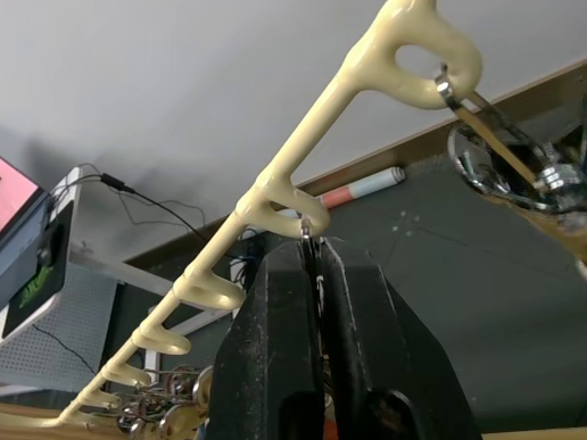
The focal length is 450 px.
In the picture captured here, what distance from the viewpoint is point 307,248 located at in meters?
0.10

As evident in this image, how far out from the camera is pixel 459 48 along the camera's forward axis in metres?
0.08

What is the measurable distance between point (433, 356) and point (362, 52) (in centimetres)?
5.3

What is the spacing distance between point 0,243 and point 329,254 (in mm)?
1417

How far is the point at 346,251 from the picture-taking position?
8.7 cm

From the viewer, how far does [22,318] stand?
0.96 meters

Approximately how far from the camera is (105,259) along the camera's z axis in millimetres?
1091

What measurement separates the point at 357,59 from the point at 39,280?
1083 mm

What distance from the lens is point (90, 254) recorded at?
1.07m

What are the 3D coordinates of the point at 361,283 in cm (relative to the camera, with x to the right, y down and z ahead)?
(1.1, 1.1, 7.7)

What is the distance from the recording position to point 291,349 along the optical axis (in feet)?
0.21

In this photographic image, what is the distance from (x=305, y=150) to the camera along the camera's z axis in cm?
9.6

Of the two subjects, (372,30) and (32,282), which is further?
(32,282)

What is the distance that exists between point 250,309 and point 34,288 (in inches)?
42.44

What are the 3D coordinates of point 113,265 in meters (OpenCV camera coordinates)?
(-0.454, 0.115, 1.098)
